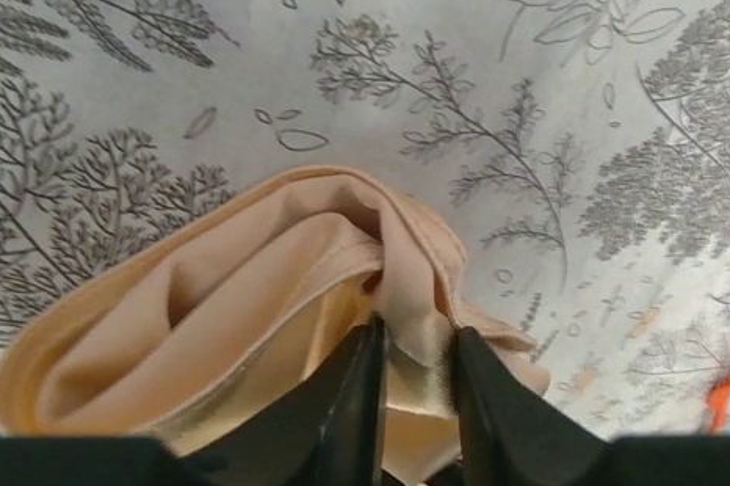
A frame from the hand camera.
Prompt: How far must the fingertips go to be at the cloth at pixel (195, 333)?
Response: 0.049m, roughly.

